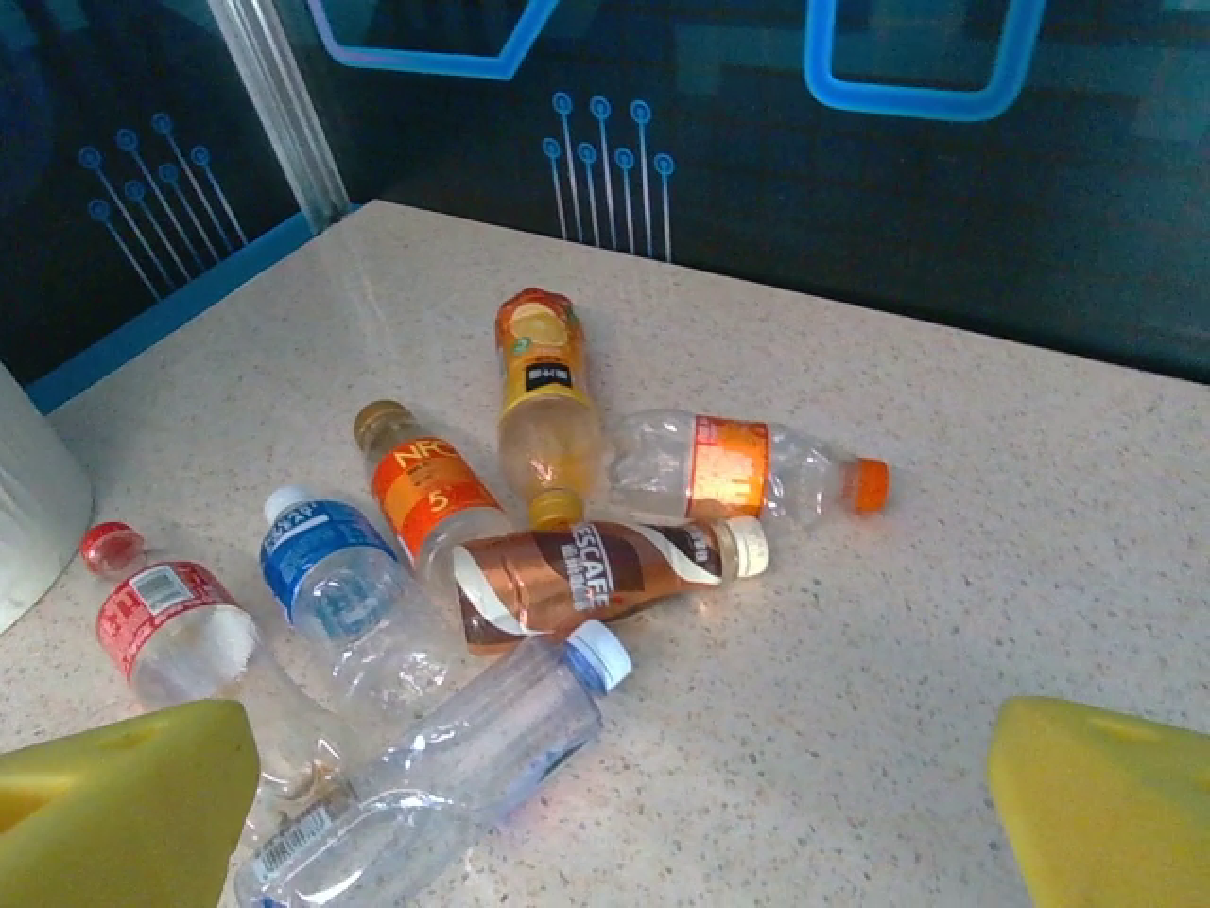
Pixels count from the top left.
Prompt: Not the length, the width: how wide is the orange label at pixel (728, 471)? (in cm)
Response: 4 centimetres

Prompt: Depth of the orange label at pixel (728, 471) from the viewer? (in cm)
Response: 40 centimetres

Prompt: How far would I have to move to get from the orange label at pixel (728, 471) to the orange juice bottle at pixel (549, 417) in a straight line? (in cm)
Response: 11 centimetres

